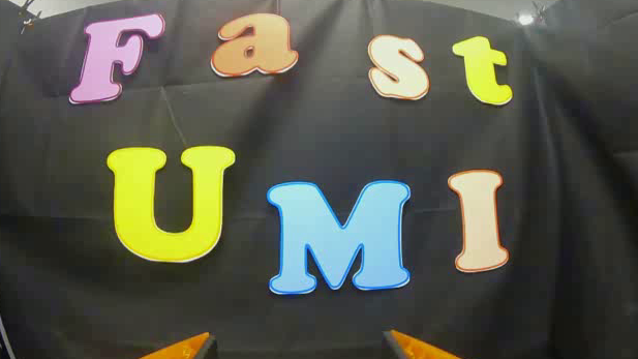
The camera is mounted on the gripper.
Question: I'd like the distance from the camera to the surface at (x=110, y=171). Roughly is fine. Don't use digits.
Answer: Sixty-nine centimetres.

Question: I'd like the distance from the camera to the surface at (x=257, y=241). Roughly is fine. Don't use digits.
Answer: Seventy-three centimetres.

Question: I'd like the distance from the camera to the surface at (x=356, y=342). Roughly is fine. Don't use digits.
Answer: Seventy-one centimetres.

